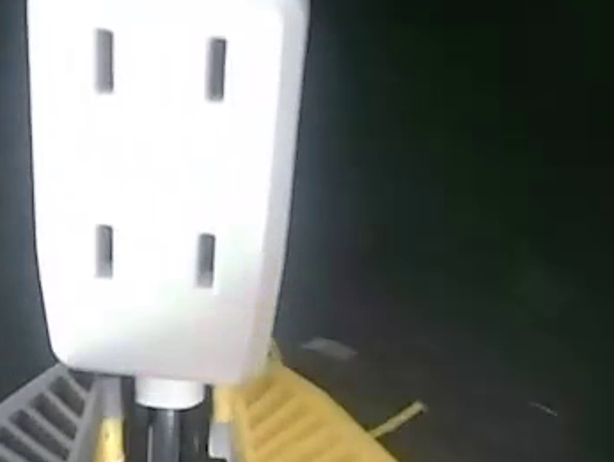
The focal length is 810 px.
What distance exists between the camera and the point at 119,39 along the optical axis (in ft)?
0.330

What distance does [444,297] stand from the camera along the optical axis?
14.8cm

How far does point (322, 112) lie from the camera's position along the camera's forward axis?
0.458 feet

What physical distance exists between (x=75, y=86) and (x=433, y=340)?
0.082m

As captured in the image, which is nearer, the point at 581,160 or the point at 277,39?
the point at 277,39

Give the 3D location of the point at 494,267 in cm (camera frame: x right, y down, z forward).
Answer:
(3.2, 0.6, 14.5)

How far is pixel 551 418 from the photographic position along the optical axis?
154mm

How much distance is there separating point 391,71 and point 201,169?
0.147 feet

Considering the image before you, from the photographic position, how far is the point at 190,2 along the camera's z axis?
0.099m

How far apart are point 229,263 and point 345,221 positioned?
0.039 metres

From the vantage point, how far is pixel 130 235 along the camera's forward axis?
0.109m

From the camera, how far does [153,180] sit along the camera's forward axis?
0.349ft

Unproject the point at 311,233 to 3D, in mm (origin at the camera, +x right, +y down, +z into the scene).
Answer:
(1, 0, 147)

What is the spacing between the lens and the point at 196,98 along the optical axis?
0.338ft

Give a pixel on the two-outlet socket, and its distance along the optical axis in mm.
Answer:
[165, 164], 106 mm

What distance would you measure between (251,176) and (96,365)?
0.036m

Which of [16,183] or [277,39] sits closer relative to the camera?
[277,39]

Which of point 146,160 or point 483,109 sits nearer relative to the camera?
point 146,160
